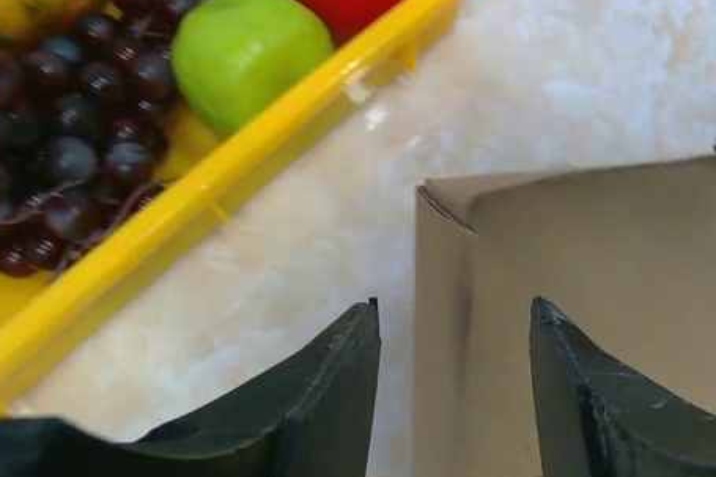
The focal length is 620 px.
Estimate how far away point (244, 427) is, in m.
0.075
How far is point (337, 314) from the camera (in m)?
0.296
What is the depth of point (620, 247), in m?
0.211
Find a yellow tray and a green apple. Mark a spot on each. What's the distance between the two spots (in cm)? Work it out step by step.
Yellow tray: at (19, 326), depth ≈ 22.3 cm
Green apple: at (246, 46), depth ≈ 26.3 cm
Gap across the image ≈ 13.5 cm
Depth gap = 26.3 - 22.3 = 4.0 cm
Total distance = √(gap across the image² + depth gap²) = √(13.5² + 4.0²) = 14.1 cm
